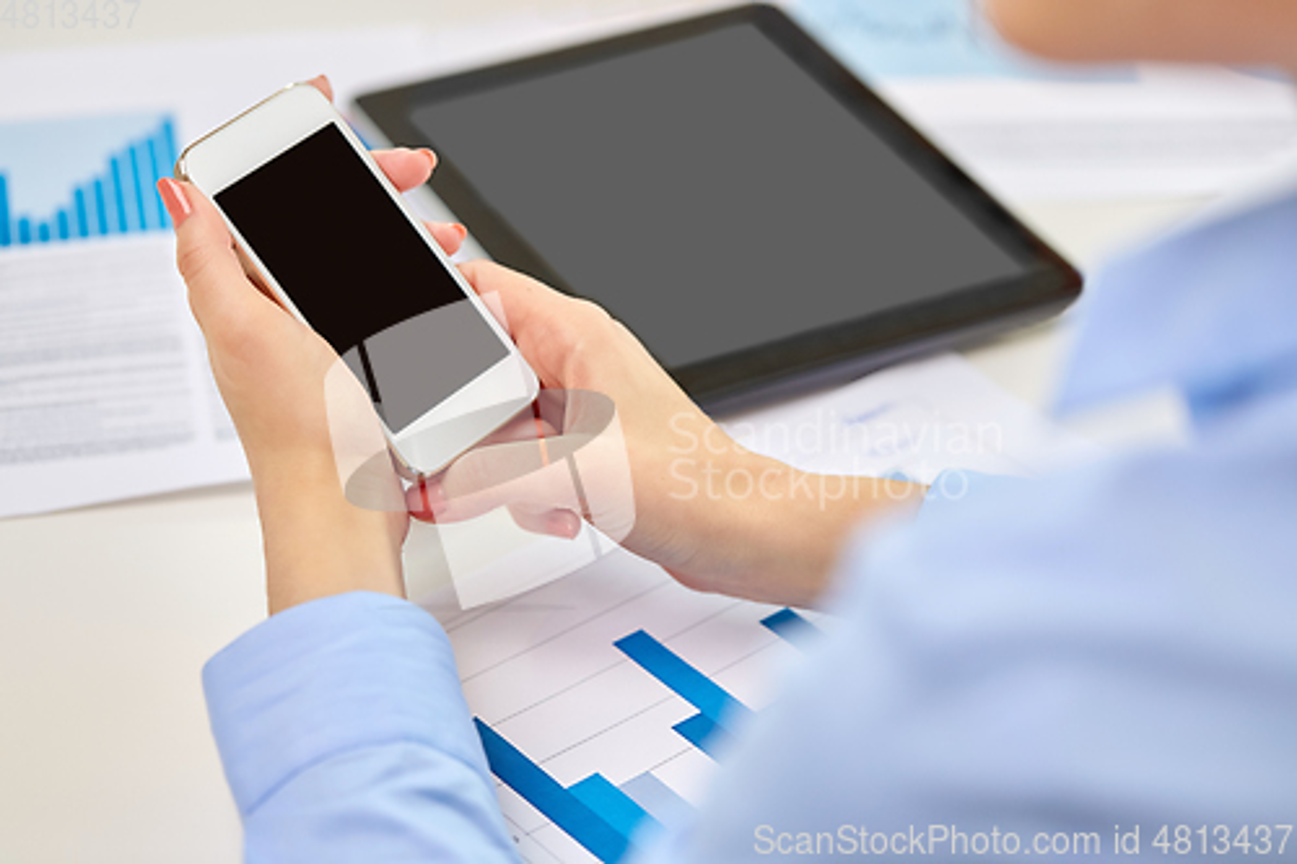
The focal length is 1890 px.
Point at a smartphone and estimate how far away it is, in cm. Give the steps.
Location: (364, 276)
Opposite edges: (239, 115), (488, 432)
Span in the image = √((488 - 239)² + (432 - 115)²) = 403 px
Real span ≈ 11.7 cm
Depth = focal length · real span / span in the image = 1890 · 11.7 / 403 = 54.9 cm
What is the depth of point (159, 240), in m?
0.672
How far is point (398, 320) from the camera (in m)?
0.551
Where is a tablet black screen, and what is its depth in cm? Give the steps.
Location: (709, 195)
Opposite edges: (413, 118), (1036, 263)
Span in the image = √((1036 - 413)² + (263 - 118)²) = 640 px
Real span ≈ 22.8 cm
Depth = focal length · real span / span in the image = 1890 · 22.8 / 640 = 67.3 cm
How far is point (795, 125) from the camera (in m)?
0.709
